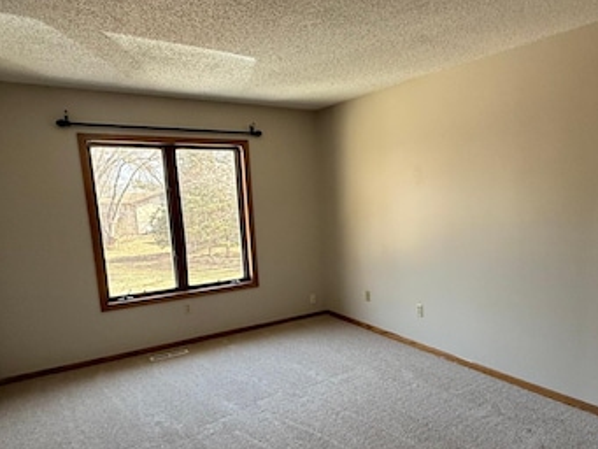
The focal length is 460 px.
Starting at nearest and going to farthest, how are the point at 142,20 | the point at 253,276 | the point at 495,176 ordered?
the point at 142,20, the point at 495,176, the point at 253,276

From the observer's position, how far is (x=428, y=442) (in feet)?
7.77

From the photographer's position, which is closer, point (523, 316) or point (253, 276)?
point (523, 316)

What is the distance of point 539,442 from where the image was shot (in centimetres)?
223

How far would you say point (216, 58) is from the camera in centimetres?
323

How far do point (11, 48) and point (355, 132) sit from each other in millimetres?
2660

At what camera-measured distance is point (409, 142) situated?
3879 mm

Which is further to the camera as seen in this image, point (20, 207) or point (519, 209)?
point (20, 207)

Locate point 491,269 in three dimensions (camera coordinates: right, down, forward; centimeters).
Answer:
(142, 33, 313)

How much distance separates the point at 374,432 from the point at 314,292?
2.77 metres

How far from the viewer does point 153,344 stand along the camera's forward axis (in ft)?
14.5

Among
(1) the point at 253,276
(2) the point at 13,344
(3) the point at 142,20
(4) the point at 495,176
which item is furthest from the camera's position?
(1) the point at 253,276

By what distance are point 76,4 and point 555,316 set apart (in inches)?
122

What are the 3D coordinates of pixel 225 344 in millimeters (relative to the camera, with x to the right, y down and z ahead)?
(-668, 1172, 4453)

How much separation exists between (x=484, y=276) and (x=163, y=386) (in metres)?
2.54

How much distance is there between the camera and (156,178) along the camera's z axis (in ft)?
14.8

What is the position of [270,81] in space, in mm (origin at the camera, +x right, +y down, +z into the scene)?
(-177, -1101, 3821)

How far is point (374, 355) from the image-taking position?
12.6 ft

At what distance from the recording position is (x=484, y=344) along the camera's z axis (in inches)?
127

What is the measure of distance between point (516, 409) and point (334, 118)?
3.32 m

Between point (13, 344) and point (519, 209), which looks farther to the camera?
point (13, 344)

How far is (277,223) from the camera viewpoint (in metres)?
4.99

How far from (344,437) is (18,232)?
9.84 feet
